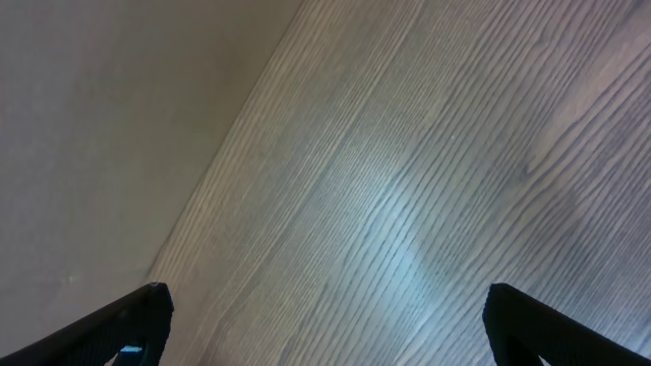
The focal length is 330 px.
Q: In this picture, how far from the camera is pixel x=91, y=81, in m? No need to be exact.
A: The camera is 0.32 m from pixel x=91, y=81.
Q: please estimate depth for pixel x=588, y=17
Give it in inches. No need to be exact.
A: Roughly 14 in from the viewpoint.
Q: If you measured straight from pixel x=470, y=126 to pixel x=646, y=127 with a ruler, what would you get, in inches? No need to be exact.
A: That's roughly 6 in.
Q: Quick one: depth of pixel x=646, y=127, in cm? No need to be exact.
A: The camera is 33 cm from pixel x=646, y=127.
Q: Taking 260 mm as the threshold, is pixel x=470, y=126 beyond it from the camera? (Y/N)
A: Y
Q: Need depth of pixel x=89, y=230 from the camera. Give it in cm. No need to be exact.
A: Roughly 40 cm.
